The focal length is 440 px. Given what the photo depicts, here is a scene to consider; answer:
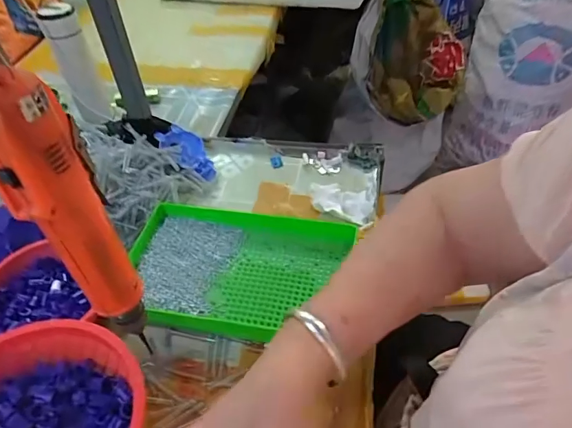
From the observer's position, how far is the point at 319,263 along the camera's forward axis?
1.611 feet

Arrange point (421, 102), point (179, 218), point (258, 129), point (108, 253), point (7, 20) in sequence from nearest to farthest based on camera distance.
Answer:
point (108, 253), point (179, 218), point (7, 20), point (421, 102), point (258, 129)

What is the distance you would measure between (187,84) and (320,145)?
0.386 metres

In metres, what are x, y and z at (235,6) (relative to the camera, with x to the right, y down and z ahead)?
(-0.131, -0.536, 1.156)

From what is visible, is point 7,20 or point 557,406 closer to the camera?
point 557,406

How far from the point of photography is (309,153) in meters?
0.642

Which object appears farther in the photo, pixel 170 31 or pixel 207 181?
pixel 170 31

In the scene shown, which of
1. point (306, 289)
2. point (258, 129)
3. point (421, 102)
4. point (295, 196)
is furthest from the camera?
point (258, 129)

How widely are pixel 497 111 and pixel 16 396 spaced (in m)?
1.447

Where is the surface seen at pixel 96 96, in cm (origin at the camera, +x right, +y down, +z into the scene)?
(-34.6, -21.4, 80.9)

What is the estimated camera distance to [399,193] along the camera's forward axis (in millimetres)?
1563

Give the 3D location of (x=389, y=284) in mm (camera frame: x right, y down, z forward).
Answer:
(81, 55, 339)

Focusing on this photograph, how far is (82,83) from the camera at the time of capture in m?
0.755

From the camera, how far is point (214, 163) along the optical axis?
2.122 ft

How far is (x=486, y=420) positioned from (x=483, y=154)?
1.403 meters

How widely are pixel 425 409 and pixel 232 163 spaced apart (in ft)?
1.424

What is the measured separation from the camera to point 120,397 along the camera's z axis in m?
0.368

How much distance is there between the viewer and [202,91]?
2.870ft

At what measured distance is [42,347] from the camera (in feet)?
1.273

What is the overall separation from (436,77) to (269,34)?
0.554m

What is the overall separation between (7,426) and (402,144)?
53.18 inches

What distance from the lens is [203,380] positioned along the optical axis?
0.410m

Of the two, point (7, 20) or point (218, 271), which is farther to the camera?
point (7, 20)
